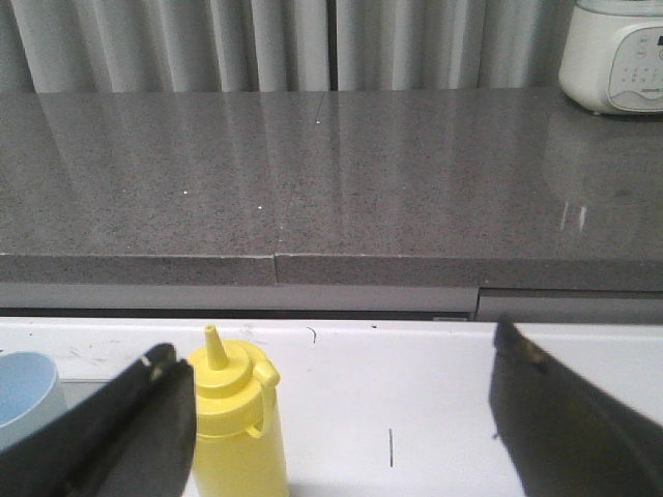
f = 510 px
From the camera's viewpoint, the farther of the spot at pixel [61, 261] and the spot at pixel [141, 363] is the spot at pixel [61, 261].
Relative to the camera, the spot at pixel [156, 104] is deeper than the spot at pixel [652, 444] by 94 cm.
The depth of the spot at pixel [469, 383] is 51 cm.
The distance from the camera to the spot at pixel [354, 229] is 59 cm.
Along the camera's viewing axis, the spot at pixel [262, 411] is 30 cm out.
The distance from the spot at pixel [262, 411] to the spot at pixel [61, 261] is 38 cm.
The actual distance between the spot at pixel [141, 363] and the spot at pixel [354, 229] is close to 50 cm.
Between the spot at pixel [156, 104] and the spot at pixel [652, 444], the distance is 105 cm.
